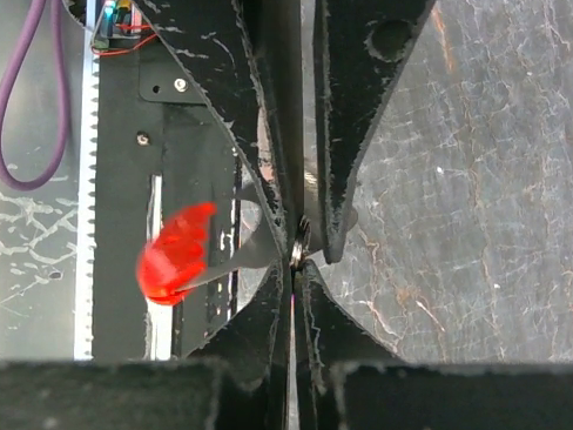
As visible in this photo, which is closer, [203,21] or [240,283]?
[203,21]

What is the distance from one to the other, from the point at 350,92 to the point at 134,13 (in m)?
0.364

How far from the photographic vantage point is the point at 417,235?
41.1 cm

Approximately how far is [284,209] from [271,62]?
41mm

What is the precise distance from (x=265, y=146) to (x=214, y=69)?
0.023m

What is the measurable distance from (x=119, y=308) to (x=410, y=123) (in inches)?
11.02

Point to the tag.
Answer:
(175, 254)

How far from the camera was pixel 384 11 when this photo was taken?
7.9 cm

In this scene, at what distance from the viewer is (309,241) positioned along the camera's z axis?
0.152 m

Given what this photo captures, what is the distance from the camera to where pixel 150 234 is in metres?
0.412

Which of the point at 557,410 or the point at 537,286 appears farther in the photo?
the point at 537,286

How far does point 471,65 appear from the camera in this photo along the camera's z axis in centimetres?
40.5

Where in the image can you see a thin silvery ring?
(303, 241)

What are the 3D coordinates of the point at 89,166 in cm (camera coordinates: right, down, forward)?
(-15.9, -4.0, 41.4)

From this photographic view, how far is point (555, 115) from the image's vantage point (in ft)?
1.325

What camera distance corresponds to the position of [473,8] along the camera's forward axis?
1.322ft

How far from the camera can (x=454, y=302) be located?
41.2cm

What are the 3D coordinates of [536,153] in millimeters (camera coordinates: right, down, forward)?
(203, -50, 406)

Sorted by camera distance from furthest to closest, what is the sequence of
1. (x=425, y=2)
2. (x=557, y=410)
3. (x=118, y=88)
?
(x=118, y=88)
(x=425, y=2)
(x=557, y=410)
